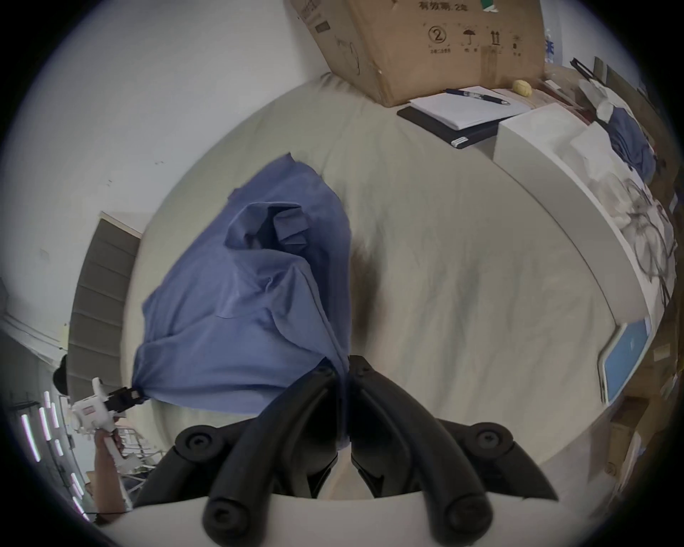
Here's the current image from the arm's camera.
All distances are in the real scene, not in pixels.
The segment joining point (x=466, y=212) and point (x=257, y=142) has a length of 55.1 centimetres.
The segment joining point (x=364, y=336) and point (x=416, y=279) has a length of 7.7 centimetres.
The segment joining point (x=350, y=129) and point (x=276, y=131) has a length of 25.4 centimetres.
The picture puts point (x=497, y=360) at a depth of 13.7 centimetres.
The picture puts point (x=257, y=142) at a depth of 46.3 centimetres.
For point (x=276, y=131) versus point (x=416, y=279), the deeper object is point (x=276, y=131).
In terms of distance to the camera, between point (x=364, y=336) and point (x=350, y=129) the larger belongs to point (x=350, y=129).
